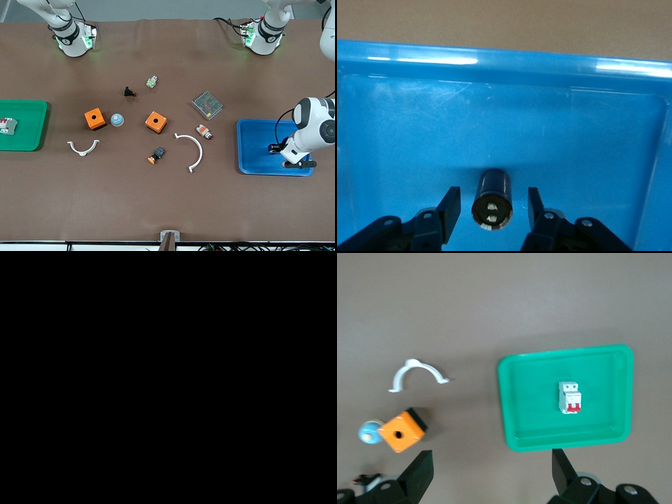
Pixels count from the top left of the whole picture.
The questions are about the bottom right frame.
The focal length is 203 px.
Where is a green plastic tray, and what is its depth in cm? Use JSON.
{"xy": [510, 405], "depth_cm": 53.3}
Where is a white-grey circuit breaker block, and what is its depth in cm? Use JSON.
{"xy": [569, 397], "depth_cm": 47.4}
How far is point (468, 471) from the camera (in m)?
0.597
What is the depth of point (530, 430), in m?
0.565
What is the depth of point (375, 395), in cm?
54.2
